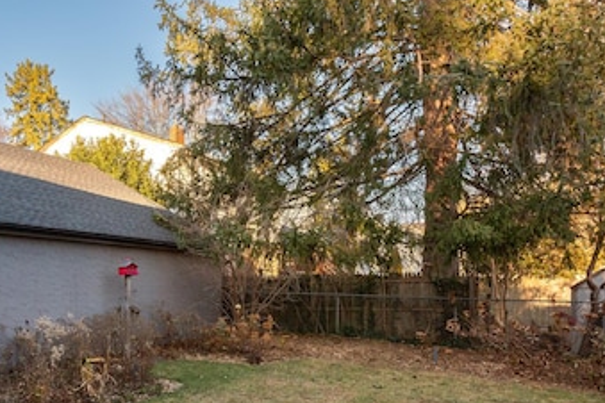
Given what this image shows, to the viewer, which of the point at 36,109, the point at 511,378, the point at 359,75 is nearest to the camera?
the point at 511,378

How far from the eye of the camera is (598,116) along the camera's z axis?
9.73m

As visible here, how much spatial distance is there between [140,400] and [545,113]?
25.7 ft

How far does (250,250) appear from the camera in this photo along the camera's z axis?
1147 cm

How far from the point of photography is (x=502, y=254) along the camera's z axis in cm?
1130

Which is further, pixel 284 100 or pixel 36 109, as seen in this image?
pixel 36 109

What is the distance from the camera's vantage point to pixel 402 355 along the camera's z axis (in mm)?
11683

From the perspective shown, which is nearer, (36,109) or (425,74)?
(425,74)

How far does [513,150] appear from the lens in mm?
10530

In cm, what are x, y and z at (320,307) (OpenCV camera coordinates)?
(40, 273, 1424)

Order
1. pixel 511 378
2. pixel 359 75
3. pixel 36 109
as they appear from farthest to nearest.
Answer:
pixel 36 109
pixel 359 75
pixel 511 378

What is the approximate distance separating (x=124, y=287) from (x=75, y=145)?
1081cm

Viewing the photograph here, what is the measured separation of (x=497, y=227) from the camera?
10.8 metres

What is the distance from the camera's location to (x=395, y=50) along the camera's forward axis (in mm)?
11243

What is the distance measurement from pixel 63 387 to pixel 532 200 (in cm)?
833

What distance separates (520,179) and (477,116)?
147cm

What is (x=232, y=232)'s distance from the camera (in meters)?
10.8

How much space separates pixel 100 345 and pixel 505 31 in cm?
884

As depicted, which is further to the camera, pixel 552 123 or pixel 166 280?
pixel 166 280

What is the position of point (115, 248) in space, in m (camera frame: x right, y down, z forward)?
(-3.84, 0.96, 10.86)

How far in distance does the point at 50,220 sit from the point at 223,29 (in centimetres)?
552

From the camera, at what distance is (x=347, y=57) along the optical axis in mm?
11208

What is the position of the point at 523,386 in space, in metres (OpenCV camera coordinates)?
(3.37, 2.92, 9.16)
